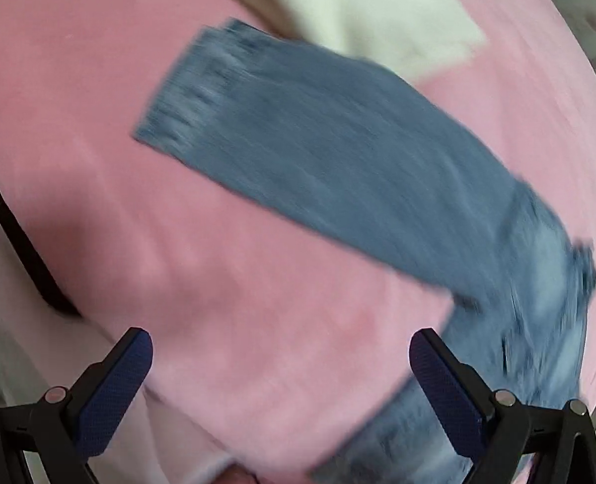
The range from the camera to the jacket at (x=329, y=156) is 25.3 cm.
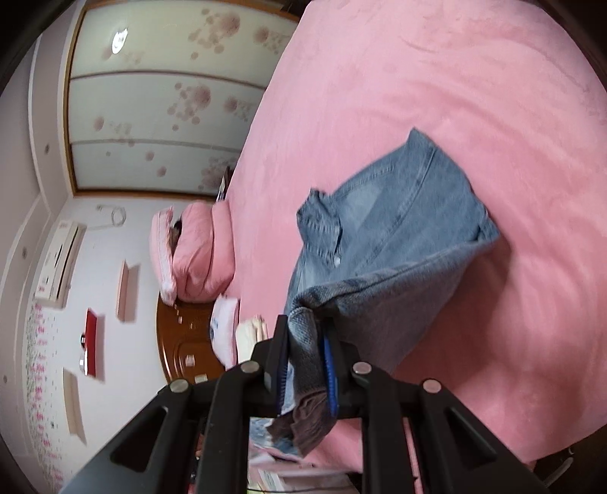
The range from the camera to the wooden headboard at (x=182, y=346) is 135.4 cm.
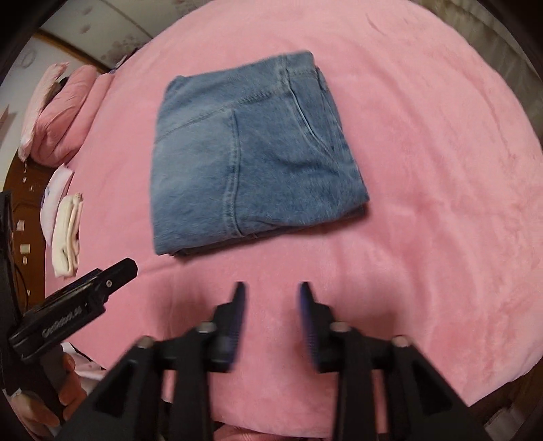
The range from the camera to the jeans at (x=250, y=159) is 20.2 cm.
